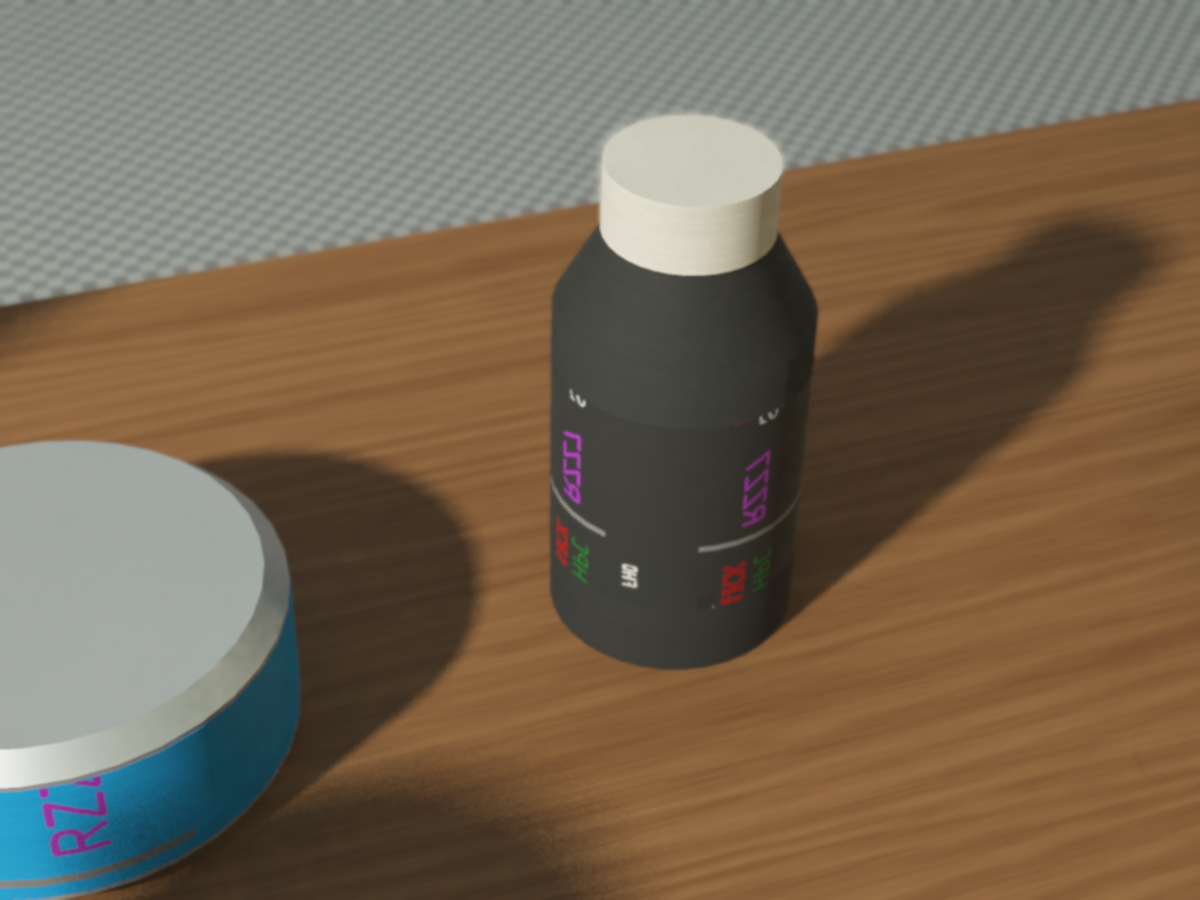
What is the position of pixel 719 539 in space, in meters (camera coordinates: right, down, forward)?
(0.021, 0.016, 0.370)

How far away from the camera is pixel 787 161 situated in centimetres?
217.2

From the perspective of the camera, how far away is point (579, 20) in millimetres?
2412

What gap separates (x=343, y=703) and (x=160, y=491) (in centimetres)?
5.0

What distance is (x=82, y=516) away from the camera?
1.199 feet

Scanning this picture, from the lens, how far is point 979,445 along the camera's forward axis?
0.443 metres

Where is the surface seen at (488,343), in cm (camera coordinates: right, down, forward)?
(-2.5, -2.4, 46.8)

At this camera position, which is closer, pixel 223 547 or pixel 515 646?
pixel 223 547

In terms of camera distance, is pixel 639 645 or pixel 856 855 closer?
pixel 856 855

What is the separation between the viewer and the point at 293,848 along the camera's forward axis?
35.3 cm

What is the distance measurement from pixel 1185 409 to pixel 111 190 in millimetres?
1777

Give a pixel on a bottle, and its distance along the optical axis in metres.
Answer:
(679, 401), 0.350 metres

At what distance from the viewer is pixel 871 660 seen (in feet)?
1.283

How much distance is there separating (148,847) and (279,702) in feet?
0.107

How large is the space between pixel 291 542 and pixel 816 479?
10.8 cm

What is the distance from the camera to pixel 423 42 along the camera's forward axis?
7.752 ft

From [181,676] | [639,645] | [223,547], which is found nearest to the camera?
[181,676]

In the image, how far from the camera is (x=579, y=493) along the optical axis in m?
0.373
